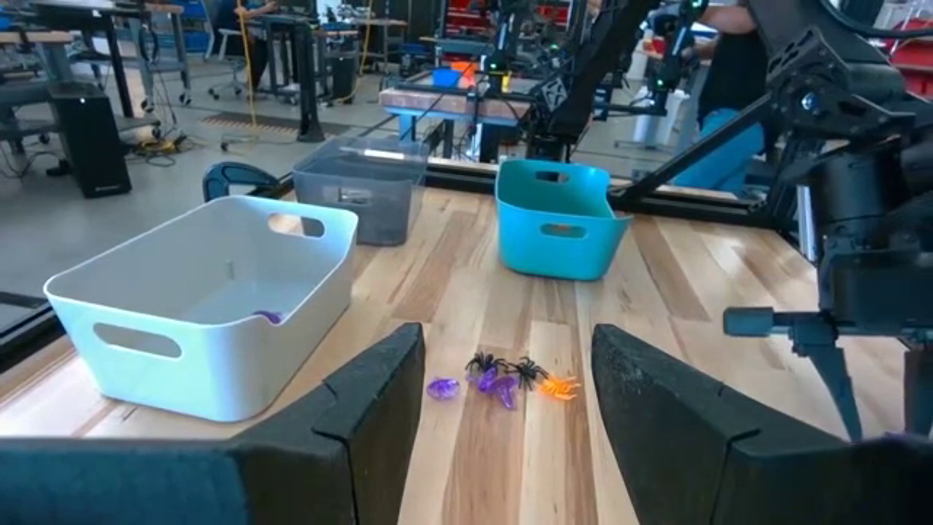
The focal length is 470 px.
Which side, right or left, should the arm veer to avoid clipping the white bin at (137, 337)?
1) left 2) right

2

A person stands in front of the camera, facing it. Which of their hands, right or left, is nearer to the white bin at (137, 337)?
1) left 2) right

2

